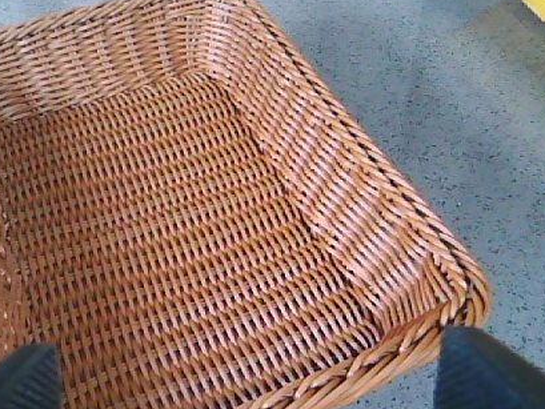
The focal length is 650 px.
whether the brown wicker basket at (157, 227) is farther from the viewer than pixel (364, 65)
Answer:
no
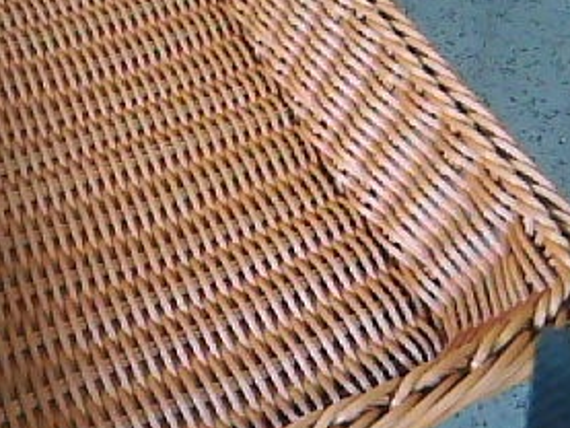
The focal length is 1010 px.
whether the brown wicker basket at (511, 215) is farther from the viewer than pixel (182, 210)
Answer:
no
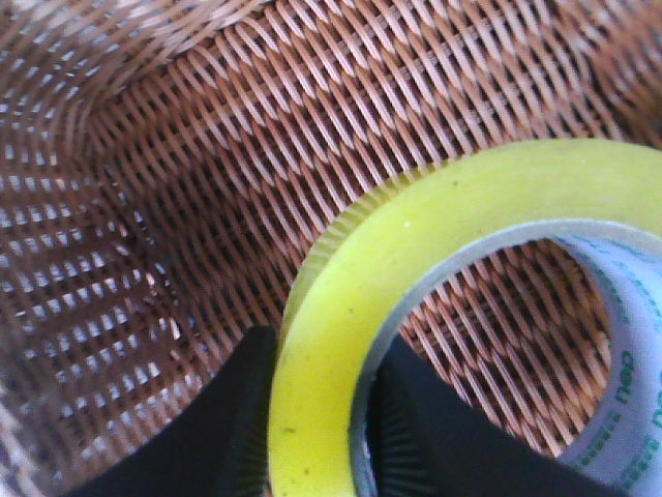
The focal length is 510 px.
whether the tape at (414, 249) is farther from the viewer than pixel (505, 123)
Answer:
no
